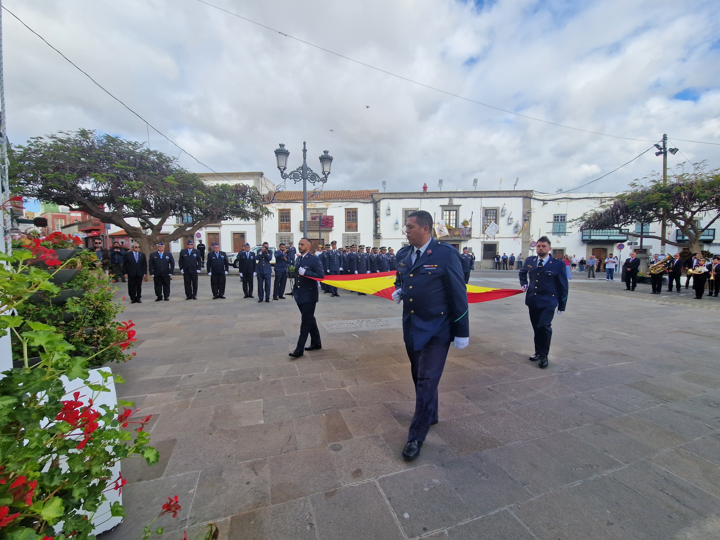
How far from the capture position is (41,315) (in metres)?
2.77

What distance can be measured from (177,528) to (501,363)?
12.8ft

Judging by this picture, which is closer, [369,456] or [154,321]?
[369,456]

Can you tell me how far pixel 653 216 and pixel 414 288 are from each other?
66.2 feet

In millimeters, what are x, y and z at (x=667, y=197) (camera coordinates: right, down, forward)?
(13942, -3288, 14461)

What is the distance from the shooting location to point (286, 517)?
1.82 meters

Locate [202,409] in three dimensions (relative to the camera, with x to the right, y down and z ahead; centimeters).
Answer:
(-149, 132, 302)

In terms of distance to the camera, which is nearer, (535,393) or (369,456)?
(369,456)

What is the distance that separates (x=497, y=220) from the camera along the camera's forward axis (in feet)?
99.5

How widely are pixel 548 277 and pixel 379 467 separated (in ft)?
11.3

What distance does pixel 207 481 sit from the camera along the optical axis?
209 cm

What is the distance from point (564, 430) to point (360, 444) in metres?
1.74

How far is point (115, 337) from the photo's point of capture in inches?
127

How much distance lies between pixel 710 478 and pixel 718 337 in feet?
18.0

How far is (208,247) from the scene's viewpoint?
30.0m

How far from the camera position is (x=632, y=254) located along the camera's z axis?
46.0 feet

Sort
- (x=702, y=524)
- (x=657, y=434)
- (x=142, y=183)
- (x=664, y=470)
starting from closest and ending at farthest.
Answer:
(x=702, y=524) → (x=664, y=470) → (x=657, y=434) → (x=142, y=183)

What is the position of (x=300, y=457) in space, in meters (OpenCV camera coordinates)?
(-0.43, 1.38, 2.33)

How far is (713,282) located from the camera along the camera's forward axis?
1171cm

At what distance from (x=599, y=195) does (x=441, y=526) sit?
122 ft

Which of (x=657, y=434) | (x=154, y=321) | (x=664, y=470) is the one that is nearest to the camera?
(x=664, y=470)

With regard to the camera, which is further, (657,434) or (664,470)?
(657,434)

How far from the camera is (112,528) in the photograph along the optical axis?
1750 millimetres
